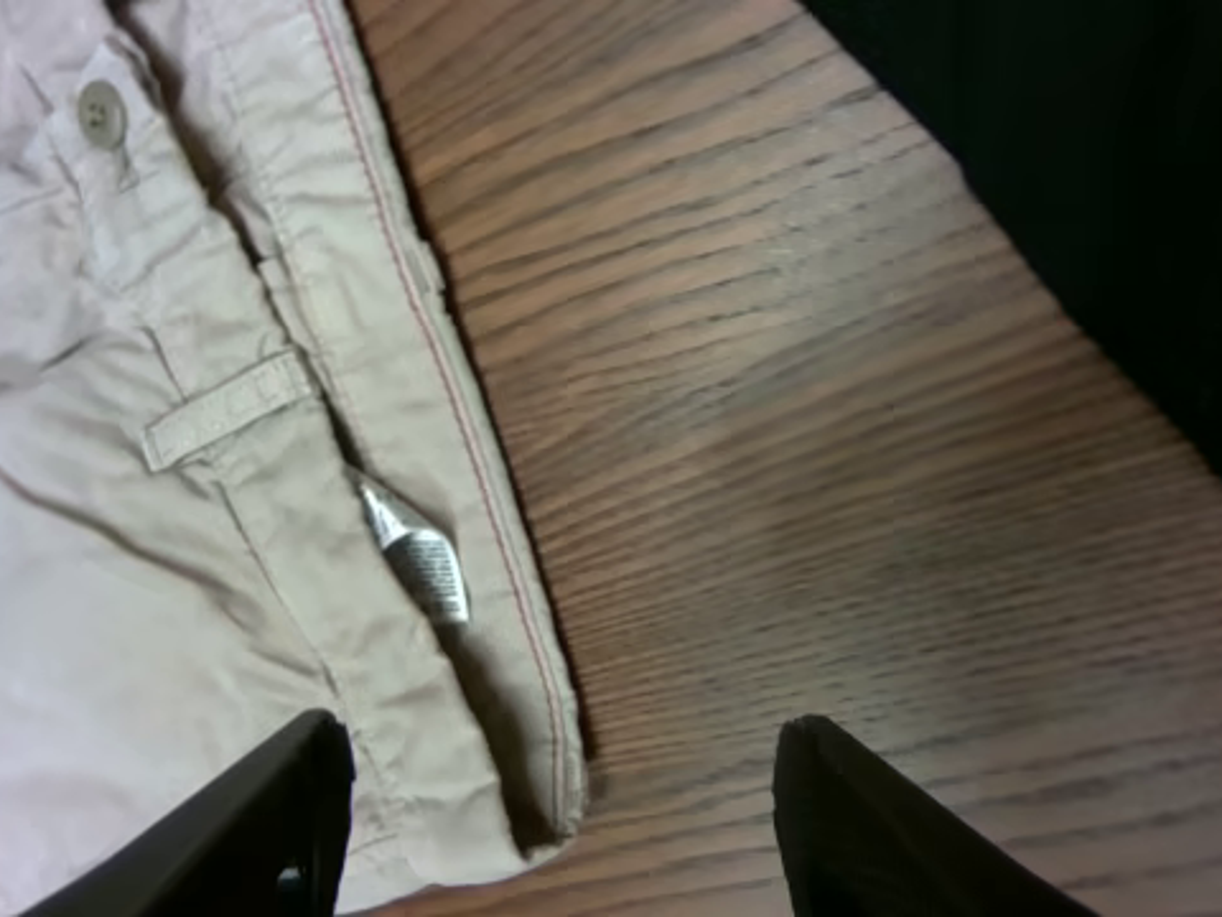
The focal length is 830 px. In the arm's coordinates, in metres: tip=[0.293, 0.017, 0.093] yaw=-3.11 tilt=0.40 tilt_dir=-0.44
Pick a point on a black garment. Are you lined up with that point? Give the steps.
Black garment: at (1159, 126)
Where the gripper would land: (723, 504)
Gap right in the picture ≈ 0.070 m
Gap up in the picture ≈ 0.077 m
Picture right, in the arm's axes = (cos(yaw), sin(yaw)) = (cos(-3.11), sin(-3.11)) = (-1.000, -0.032)
Picture up, in the arm's axes = (-sin(yaw), cos(yaw)) = (0.032, -1.000)
Move = gap right · picture right + gap up · picture up = 0.070 · (-1.000, -0.032) + 0.077 · (0.032, -1.000) = (-0.068, -0.079) m
Goal = tip + move = (0.293, 0.017) + (-0.068, -0.079) = (0.225, -0.062) m
Distance to move = √((-0.068)² + (-0.079)²) = 0.104 m
Lined up (within 0.02 m)? 0.104 ≥ 0.02, so no
